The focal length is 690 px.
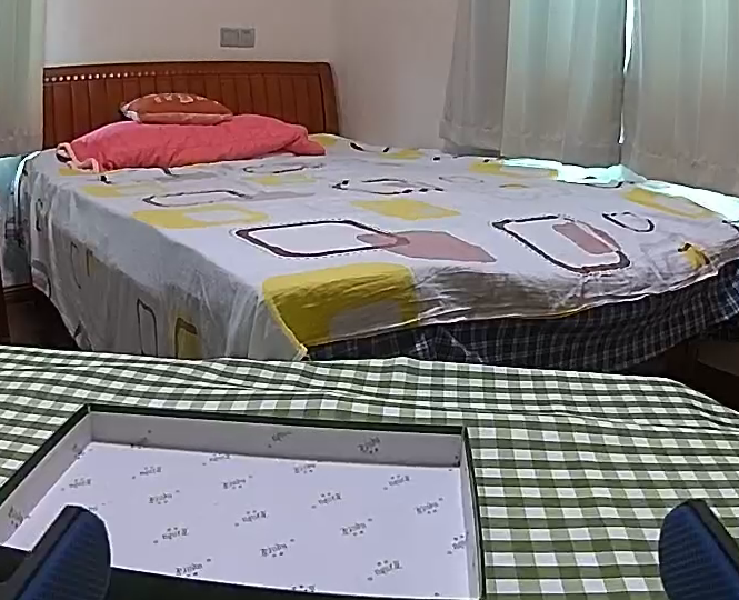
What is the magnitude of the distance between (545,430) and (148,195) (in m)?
1.213

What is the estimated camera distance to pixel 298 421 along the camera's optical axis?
0.550 meters

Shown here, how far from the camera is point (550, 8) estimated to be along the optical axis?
1978 millimetres

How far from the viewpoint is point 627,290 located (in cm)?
119.9

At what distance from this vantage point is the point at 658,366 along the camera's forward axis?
137.7 centimetres

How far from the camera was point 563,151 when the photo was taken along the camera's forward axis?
2.025 meters

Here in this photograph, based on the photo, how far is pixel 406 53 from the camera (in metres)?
2.728

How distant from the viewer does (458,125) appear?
2407mm

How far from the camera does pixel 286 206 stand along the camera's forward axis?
1.349 meters

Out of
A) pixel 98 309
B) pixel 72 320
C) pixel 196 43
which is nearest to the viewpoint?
pixel 98 309

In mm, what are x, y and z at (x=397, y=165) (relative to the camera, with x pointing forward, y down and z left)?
(2154, -431, -88)

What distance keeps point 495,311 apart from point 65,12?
2.310 metres

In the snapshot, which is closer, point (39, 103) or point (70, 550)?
point (70, 550)

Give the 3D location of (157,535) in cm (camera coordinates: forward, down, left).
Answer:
(43.8, 16.2, 14.8)

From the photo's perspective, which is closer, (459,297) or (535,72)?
(459,297)

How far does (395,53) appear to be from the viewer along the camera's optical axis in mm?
2784

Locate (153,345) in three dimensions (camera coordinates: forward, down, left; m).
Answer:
(1.105, 0.074, 0.362)

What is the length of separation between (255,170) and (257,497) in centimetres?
167.2

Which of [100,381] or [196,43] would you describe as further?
[196,43]

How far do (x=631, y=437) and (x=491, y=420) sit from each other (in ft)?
0.435

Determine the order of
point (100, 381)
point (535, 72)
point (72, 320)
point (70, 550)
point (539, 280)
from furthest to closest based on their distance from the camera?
point (535, 72) > point (72, 320) > point (539, 280) > point (100, 381) > point (70, 550)

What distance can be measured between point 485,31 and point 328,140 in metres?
0.887

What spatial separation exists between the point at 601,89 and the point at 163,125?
1.521 m
